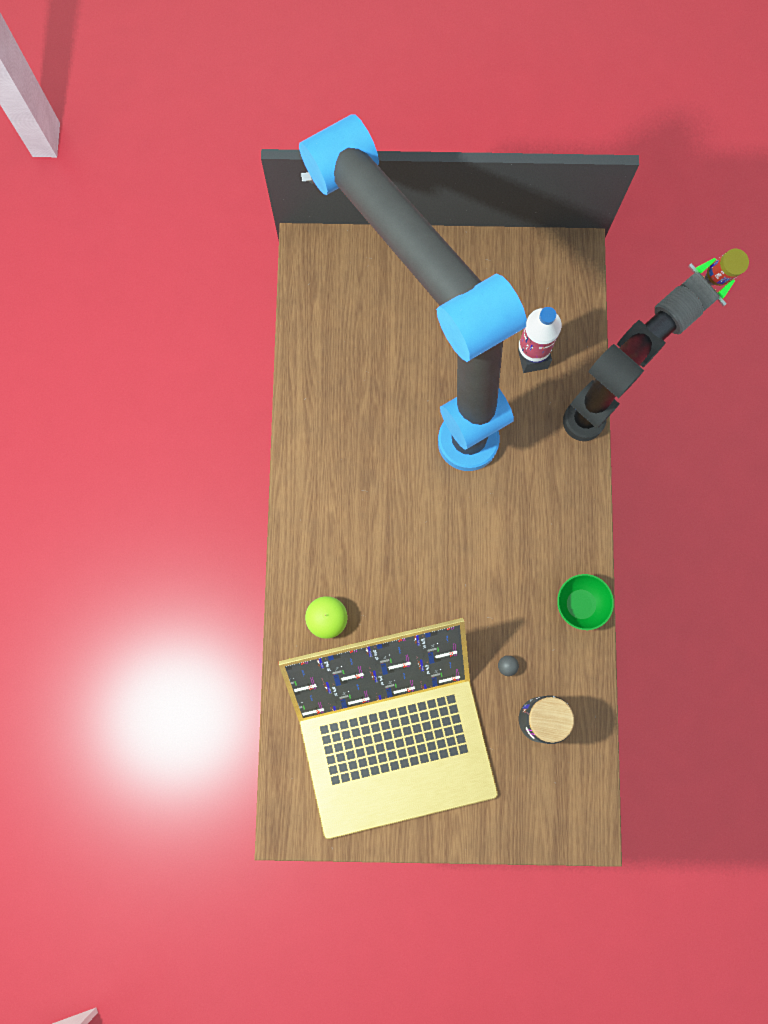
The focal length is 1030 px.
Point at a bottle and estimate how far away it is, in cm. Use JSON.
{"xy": [540, 334], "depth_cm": 190.9}
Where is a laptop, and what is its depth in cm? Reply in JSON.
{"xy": [390, 728], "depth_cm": 195.1}
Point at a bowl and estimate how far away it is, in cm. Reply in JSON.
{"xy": [585, 602], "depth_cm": 200.7}
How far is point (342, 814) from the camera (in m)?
1.920
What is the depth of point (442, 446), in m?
2.035
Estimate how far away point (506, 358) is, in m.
2.108
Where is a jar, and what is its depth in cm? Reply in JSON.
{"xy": [546, 719], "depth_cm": 183.4}
